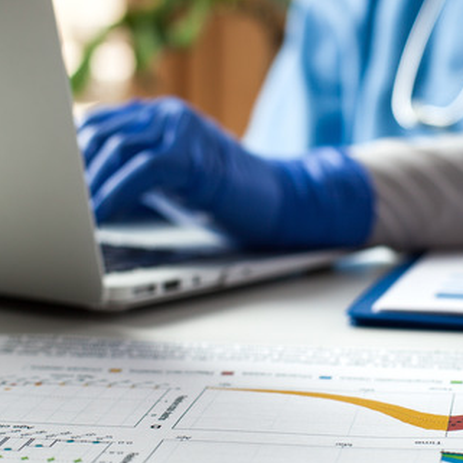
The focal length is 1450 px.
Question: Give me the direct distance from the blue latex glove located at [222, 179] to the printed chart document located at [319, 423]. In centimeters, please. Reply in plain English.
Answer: Approximately 23.0 cm.

